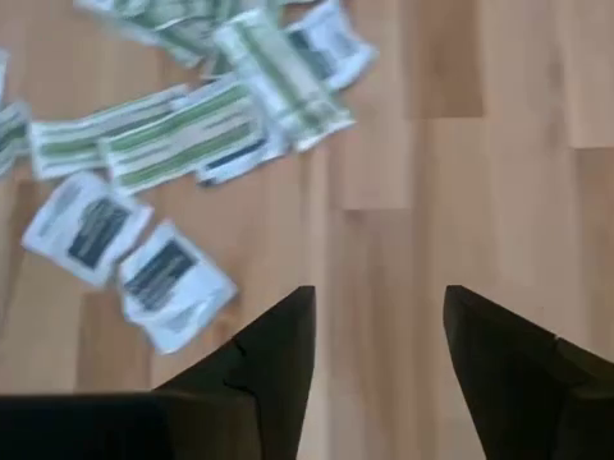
- Is the gap between the camera and point x=132, y=215 smaller than 54 cm? Format: JSON
- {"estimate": true}
- Report the depth value at point x=82, y=169. [cm] Format: JSON
- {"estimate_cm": 24.1}
- point x=166, y=141 vs point x=362, y=437, which is further away
Format: JSON
- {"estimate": "point x=166, y=141"}
- Could you estimate how far point x=311, y=147 is from the camera in cm? Format: JSON
- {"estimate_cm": 22.8}
- I'd like the distance from the camera to point x=366, y=36. [cm] Format: JSON
- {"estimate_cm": 23.4}
- Depth estimate for point x=344, y=243, please. [cm] Format: JSON
- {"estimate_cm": 21.8}
